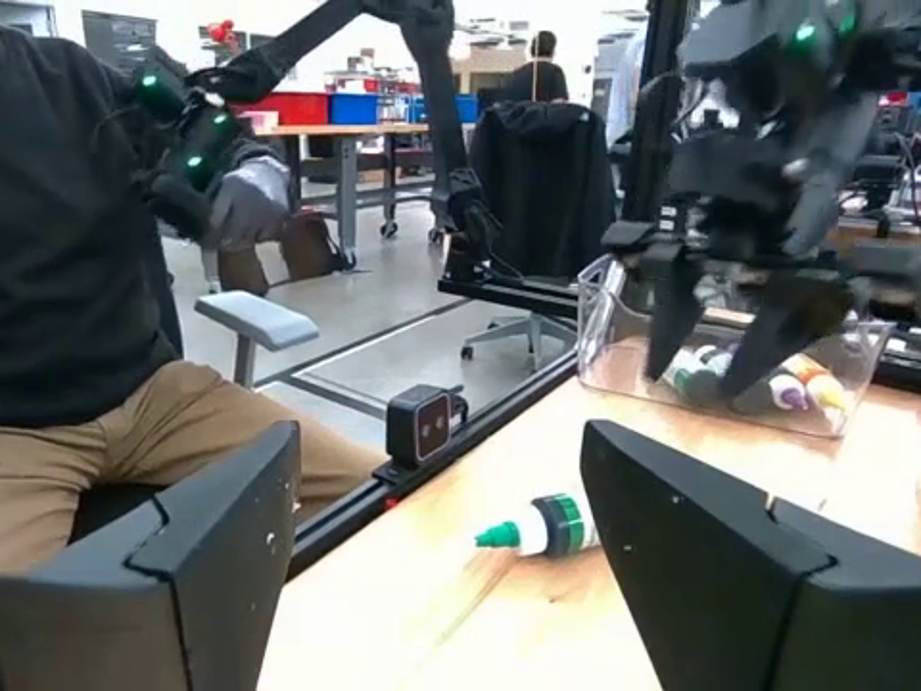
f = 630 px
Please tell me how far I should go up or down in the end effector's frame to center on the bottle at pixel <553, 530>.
Down by 16.8 cm.
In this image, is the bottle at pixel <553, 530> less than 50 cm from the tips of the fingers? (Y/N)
Y.
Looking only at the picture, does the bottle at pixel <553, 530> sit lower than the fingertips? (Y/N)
Y.
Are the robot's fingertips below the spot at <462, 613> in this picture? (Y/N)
N.
